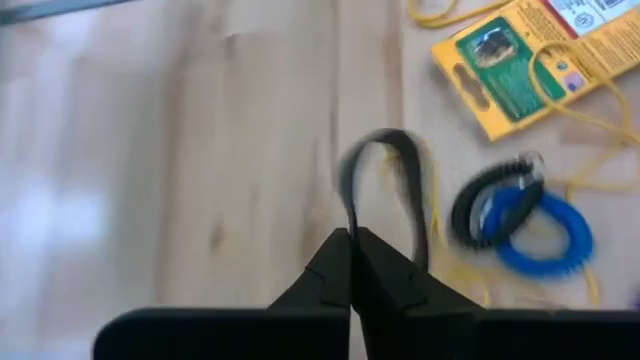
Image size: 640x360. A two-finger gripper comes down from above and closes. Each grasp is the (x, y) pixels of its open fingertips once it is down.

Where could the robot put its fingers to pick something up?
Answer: [[442, 247], [590, 198]]

